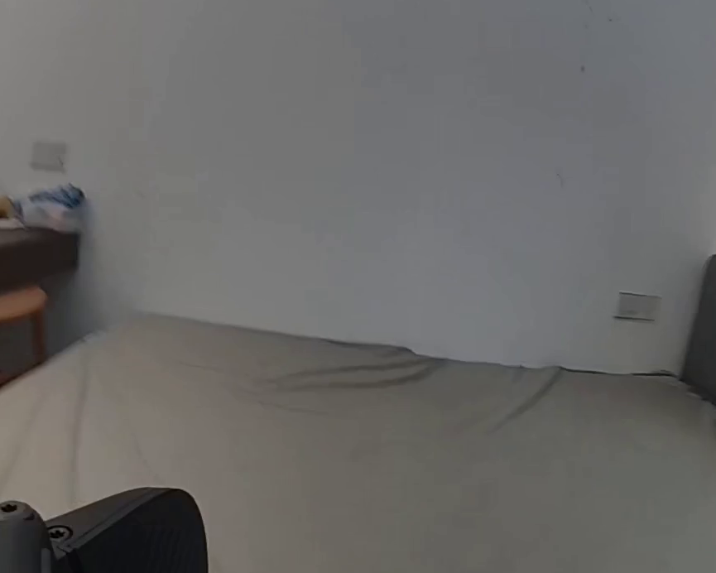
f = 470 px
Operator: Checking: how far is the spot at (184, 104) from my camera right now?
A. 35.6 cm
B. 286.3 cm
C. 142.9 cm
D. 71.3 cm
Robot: C
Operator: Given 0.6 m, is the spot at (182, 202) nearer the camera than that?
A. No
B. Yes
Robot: A
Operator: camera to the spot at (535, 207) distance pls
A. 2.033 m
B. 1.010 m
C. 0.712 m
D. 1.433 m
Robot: D
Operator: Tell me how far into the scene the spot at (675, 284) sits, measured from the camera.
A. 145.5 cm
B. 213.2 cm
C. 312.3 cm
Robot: A
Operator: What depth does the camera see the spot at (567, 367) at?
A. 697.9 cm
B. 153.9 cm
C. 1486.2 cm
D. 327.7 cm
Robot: B
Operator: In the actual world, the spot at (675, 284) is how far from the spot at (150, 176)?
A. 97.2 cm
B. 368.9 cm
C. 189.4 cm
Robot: C
